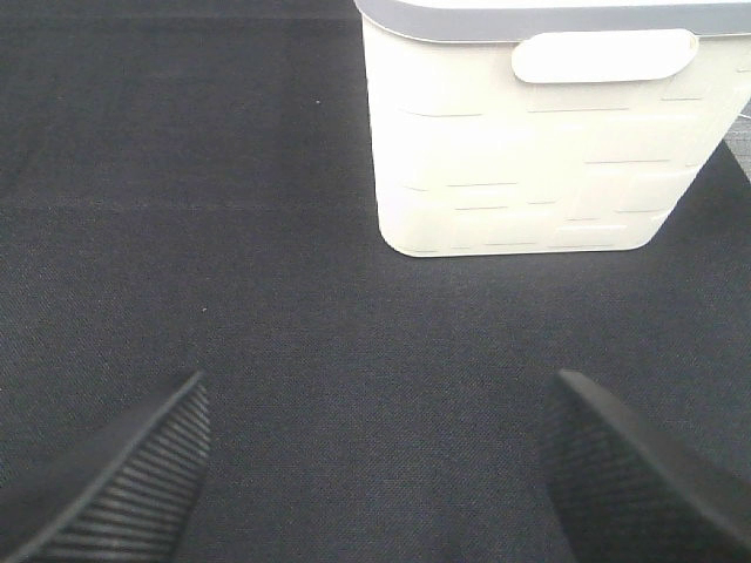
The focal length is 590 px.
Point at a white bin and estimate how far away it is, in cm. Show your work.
Position in the image: (546, 130)
Edge pixels: (371, 128), (729, 128)
Apparent size = 729 − 371 = 358 px
Real size ≈ 19.7 cm
Distance = focal length × real size / apparent size = 590 × 19.7 / 358 = 32.5 cm
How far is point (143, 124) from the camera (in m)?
0.51
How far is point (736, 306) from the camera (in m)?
0.40
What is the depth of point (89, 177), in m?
0.47
